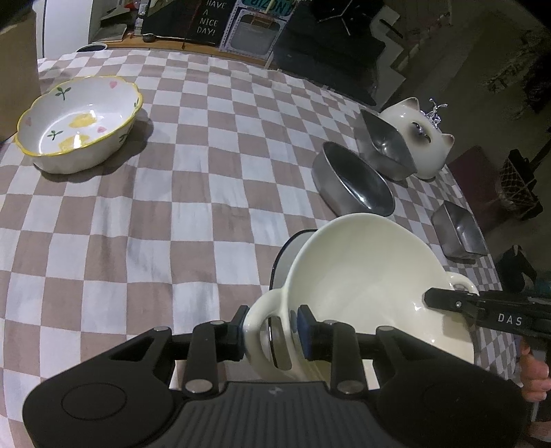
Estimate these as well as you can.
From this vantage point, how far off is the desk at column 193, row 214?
I'd say 0.228 metres.
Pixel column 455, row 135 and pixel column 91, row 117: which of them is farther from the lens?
Pixel column 455, row 135 is deeper.
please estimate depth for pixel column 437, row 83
I'd estimate 1.958 metres.
